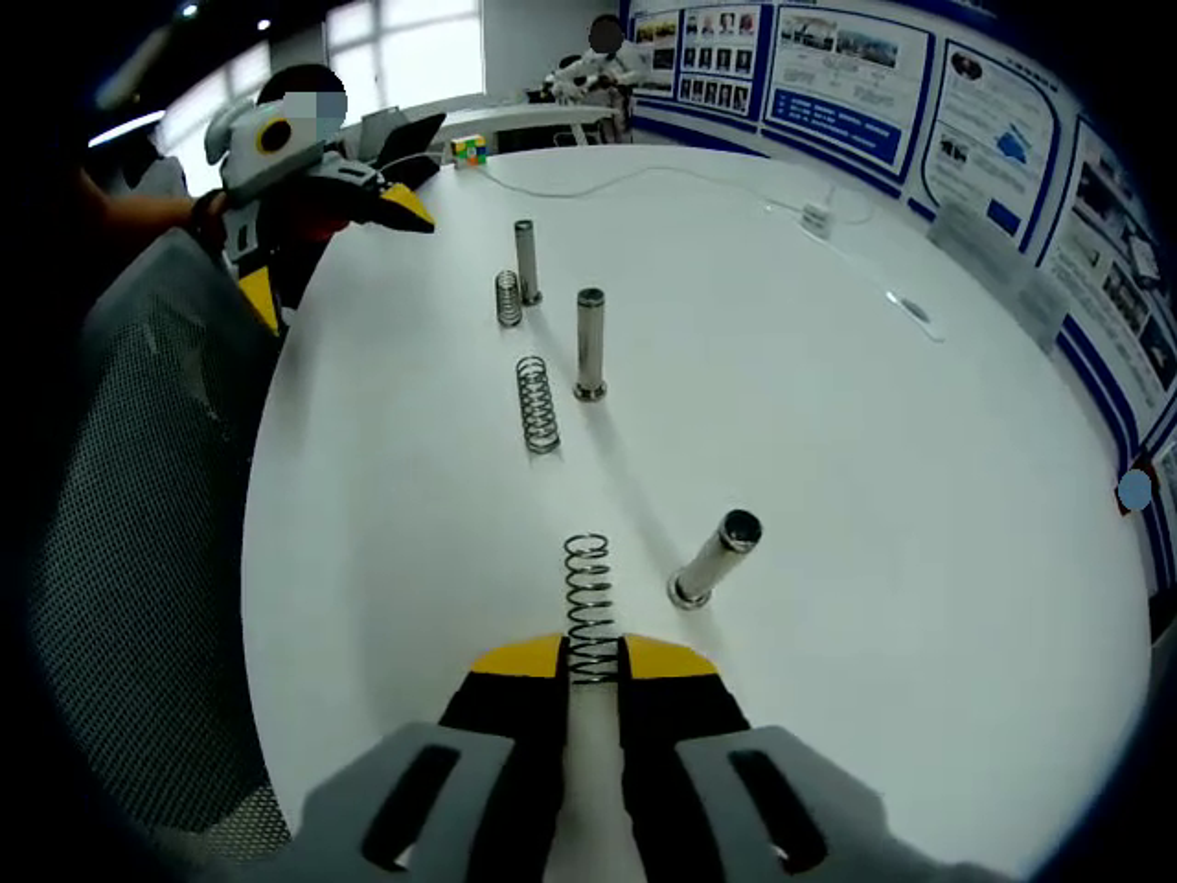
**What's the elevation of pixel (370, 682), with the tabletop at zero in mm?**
Its height is 0 mm.

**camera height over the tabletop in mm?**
It's 143 mm up.

